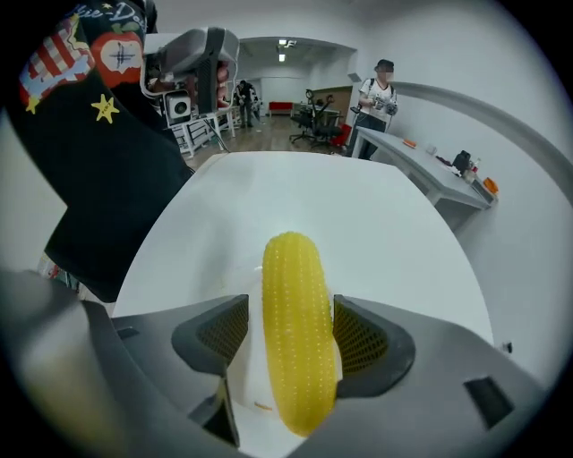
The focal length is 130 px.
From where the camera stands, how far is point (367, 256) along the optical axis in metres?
0.21

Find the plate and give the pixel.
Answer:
[242,366]

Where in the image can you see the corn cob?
(298, 332)
